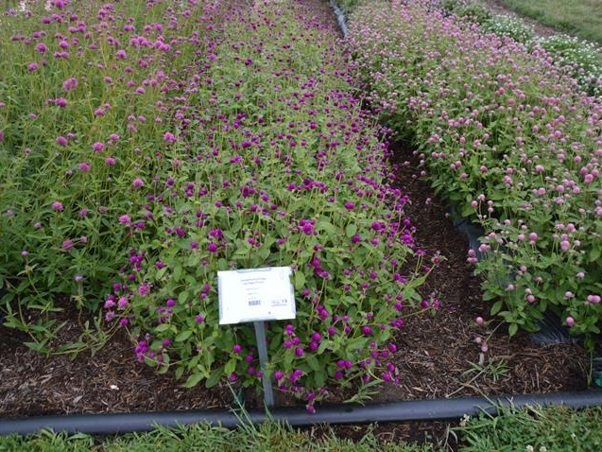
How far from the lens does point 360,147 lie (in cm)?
370

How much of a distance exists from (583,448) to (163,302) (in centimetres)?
208

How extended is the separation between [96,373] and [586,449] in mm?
2366

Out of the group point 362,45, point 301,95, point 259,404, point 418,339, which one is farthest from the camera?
point 362,45

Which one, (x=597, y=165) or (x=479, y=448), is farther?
(x=597, y=165)

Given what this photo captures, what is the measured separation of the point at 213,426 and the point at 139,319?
0.65 meters

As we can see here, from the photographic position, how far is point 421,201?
158 inches

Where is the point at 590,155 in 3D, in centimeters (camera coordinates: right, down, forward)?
(190, -46, 299)

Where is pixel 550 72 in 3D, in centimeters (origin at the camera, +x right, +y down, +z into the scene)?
(224, -138, 409)

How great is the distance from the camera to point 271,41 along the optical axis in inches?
206

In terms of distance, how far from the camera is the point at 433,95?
4.05 meters

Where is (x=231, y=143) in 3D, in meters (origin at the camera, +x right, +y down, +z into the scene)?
(-0.50, -0.60, 3.31)

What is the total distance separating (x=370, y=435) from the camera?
2.10 meters

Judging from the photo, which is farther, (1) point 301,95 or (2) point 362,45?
(2) point 362,45

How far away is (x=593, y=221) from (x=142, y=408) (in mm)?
2550

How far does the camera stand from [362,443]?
2.09 metres

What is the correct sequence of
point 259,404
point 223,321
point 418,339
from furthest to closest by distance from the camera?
point 418,339 → point 259,404 → point 223,321

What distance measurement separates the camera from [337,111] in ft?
12.7

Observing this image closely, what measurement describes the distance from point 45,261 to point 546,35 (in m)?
9.02

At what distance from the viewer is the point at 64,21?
134 inches

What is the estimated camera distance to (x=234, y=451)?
2.01 meters

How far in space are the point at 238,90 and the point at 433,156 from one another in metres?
1.69
